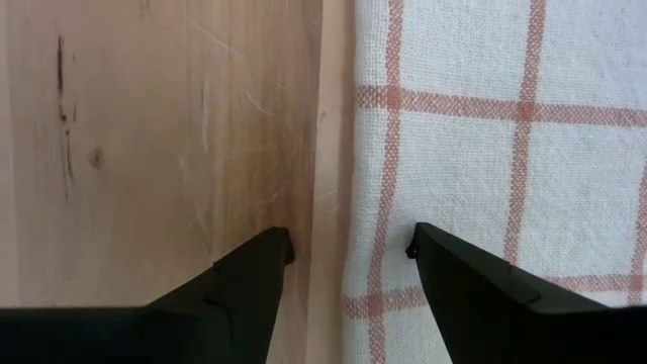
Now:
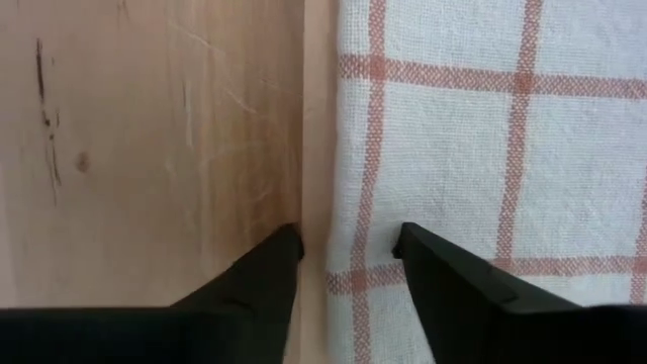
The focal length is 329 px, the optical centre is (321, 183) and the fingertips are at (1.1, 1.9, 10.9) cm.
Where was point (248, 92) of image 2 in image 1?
[265, 95]
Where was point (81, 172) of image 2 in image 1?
[94, 168]
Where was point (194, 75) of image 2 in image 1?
[213, 77]
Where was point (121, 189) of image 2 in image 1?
[134, 186]
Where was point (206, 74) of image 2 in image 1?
[225, 77]
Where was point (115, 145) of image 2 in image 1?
[130, 142]
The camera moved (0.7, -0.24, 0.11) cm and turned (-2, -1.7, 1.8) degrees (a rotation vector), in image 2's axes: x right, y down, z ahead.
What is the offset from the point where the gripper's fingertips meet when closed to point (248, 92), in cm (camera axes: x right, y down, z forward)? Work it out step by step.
In image 1: (265, 95)
Lens distortion: small
With the camera's turn undone = (265, 95) rotated by (2, 1.7, -1.8) degrees = (272, 85)
Shift in x = 272 - 248 = 24 px
Pixels from centre = 272 - 321 = -49 px
Depth = (focal length * move right - pixels from centre * move ahead) / shift = (329 * 0.7 - (-49) * 0.11) / 24 = (230.3 - (-5.39)) / 24 = 235.69 / 24 = 9.8 cm
Right of the camera = (x - centre x) * depth / focal length = (248 - 321) * 9.8 / 329 = -2.2 cm
Down from the camera = (y - centre y) * depth / focal length = (92 - 183) * 9.8 / 329 = -2.7 cm
Offset = (right, down, depth) - fingertips = (-2.2, -2.7, 9.8) - (1.1, 1.9, 10.9) = (-3.3, -4.6, -1.1) cm
If I closed now, would that point be between the fingertips? no
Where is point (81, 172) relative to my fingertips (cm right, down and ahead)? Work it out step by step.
In image 1: (94, 168)
Lens distortion: small
With the camera's turn undone = (94, 168) rotated by (2, 1.7, -1.8) degrees = (107, 164)
Shift in x = 107 - 81 = 26 px
Pixels from centre = 107 - 321 = -214 px
Depth = (focal length * move right - pixels from centre * move ahead) / shift = (329 * 0.7 - (-214) * 0.11) / 26 = (230.3 - (-23.54)) / 26 = 253.84 / 26 = 9.8 cm
Right of the camera = (x - centre x) * depth / focal length = (81 - 321) * 9.8 / 329 = -7.1 cm
Down from the camera = (y - centre y) * depth / focal length = (172 - 183) * 9.8 / 329 = -0.3 cm
Offset = (right, down, depth) - fingertips = (-7.1, -0.3, 9.8) - (1.1, 1.9, 10.9) = (-8.2, -2.2, -1.1) cm
If I closed now, would that point be between the fingertips? no
